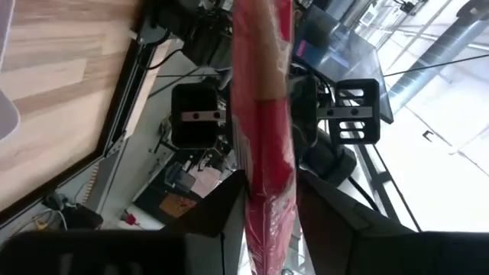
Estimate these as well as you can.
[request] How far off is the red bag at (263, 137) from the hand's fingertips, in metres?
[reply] Distance is 0.026 metres.
